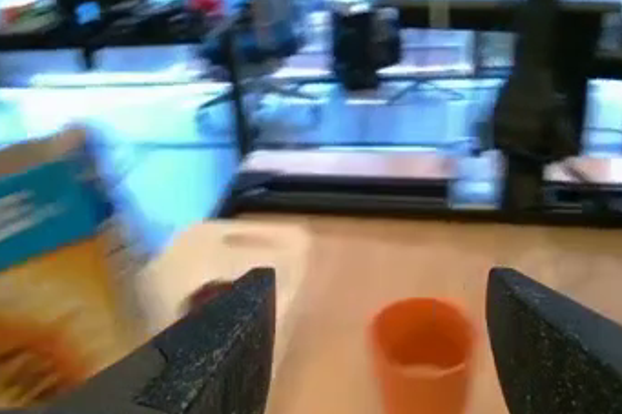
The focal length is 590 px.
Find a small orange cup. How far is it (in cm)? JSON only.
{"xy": [422, 338], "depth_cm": 45.5}
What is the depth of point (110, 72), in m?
3.66
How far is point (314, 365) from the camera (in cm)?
53.7
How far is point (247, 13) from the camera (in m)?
2.38
